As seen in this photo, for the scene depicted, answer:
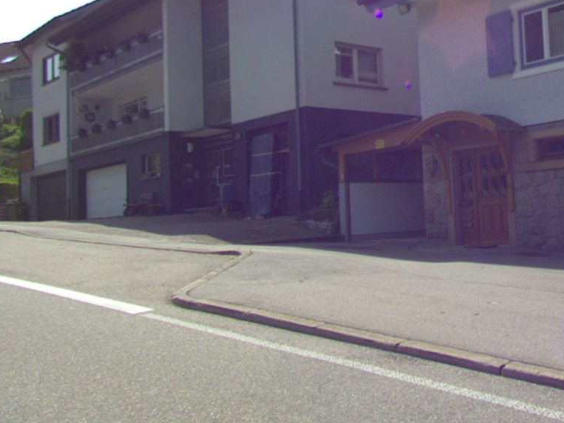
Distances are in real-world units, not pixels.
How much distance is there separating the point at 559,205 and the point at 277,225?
9.19 m

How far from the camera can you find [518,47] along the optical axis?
45.3 ft

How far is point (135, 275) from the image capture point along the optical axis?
1158 cm

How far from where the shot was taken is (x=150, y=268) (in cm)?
1259

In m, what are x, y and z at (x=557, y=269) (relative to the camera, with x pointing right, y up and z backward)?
(4.19, -0.89, -10.84)

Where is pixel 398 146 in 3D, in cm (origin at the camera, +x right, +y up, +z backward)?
(266, 144, -1672)

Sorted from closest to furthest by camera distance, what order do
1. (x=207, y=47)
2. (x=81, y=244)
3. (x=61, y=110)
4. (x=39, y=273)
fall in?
(x=39, y=273) → (x=81, y=244) → (x=207, y=47) → (x=61, y=110)

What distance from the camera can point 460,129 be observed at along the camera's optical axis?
49.3 ft

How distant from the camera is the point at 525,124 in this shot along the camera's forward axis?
44.7ft

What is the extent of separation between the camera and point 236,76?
24.9 metres

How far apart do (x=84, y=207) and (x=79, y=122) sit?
144 inches

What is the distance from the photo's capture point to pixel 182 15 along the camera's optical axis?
88.2 feet

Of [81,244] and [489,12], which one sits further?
[81,244]

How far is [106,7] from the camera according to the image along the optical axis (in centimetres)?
2851

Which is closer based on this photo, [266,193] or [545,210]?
[545,210]

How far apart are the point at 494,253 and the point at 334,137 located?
360 inches

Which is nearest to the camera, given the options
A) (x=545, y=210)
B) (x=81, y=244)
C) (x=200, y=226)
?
(x=545, y=210)

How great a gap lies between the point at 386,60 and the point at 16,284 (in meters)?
15.3

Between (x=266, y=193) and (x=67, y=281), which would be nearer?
(x=67, y=281)

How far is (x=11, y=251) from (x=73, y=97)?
1850 cm

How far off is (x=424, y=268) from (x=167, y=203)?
16.2 meters

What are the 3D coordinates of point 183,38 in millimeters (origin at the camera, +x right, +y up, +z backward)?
(-3364, 5909, -26868)

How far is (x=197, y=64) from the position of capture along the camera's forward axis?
27.2 m
